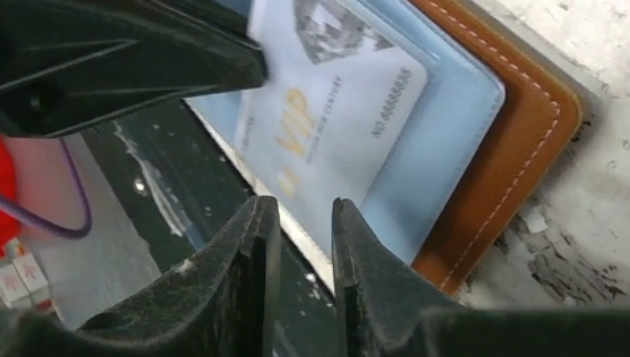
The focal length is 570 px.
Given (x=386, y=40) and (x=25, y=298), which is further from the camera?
(x=25, y=298)

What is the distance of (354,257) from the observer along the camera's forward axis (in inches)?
3.92

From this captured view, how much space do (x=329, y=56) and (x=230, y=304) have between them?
8.2 cm

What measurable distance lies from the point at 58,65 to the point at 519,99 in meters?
0.126

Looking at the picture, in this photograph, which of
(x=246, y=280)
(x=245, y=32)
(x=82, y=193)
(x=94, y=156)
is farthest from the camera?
(x=82, y=193)

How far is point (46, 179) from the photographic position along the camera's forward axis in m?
0.566

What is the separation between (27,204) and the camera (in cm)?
69.3

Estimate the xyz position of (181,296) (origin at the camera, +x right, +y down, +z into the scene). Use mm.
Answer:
(-19, 17, 84)

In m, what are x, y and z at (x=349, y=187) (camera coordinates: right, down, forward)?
(0.010, 0.002, 0.167)

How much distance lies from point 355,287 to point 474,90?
5.5 centimetres

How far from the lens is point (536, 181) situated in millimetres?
119

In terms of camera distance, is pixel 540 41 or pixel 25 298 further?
pixel 25 298

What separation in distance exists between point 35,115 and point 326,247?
102 mm

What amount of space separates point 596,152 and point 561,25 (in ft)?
0.086

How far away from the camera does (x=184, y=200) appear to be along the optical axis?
0.964 ft

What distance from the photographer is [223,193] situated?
10.17 inches

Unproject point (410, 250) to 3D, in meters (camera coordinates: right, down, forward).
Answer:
(0.025, 0.019, 0.153)

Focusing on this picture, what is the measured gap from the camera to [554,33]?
4.43 inches

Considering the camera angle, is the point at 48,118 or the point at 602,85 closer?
the point at 602,85

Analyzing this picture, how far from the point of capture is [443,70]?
0.411 feet

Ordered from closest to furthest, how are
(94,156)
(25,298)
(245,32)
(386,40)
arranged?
(386,40) < (245,32) < (94,156) < (25,298)

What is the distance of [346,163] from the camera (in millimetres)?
163
